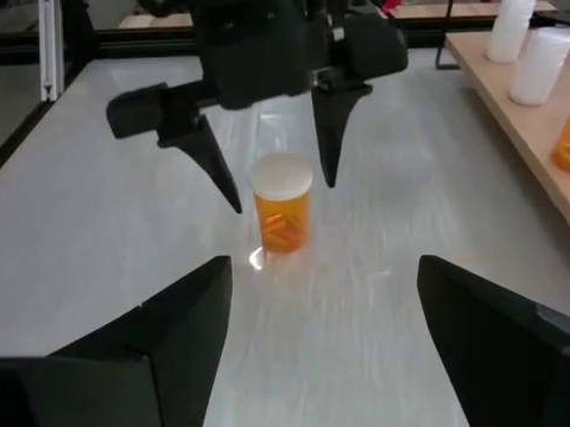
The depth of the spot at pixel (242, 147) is 405 millimetres.
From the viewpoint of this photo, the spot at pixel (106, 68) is 556 millimetres away.
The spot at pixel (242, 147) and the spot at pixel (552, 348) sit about 366 millimetres from each other.
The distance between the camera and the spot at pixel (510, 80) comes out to 385 millimetres.
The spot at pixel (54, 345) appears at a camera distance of 264 millimetres.
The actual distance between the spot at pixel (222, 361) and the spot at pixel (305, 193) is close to 122 millimetres.
